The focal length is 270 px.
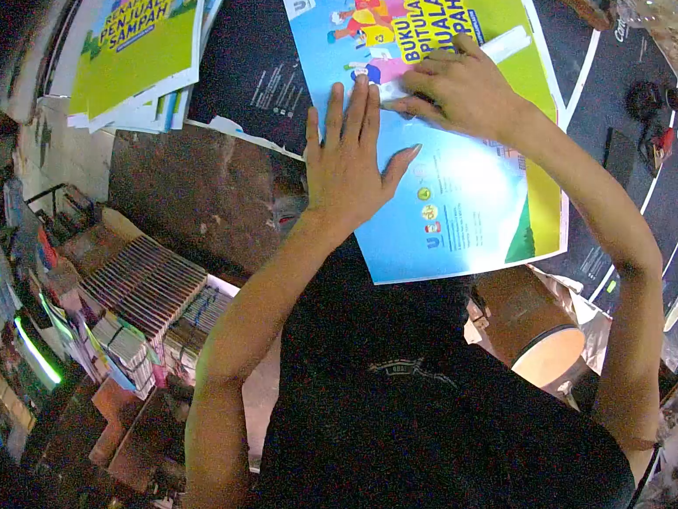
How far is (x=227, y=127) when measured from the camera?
29.9 cm

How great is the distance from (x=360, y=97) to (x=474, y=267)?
0.274 m

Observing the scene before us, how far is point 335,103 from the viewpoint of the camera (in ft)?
0.868

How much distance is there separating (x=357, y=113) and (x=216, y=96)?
7.56 inches

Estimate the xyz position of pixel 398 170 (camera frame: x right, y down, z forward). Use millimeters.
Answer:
(65, -96, 289)

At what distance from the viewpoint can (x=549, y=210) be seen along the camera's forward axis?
0.287 meters

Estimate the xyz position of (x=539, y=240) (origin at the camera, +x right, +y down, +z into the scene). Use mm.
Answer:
(290, -21, 311)

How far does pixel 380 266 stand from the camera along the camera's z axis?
0.381m

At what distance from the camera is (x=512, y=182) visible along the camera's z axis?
11.13 inches

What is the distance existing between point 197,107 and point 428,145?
1.017ft

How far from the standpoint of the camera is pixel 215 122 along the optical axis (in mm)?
296

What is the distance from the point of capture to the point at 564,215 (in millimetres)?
288

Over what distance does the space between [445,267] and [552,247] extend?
18.1cm

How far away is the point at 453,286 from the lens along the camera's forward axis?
1.325 feet

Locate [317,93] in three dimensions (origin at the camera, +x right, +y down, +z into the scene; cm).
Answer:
(-2.9, -18.5, 26.9)

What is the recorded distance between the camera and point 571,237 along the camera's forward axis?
0.992 ft

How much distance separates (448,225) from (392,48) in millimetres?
235

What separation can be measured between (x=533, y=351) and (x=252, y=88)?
108.5 centimetres
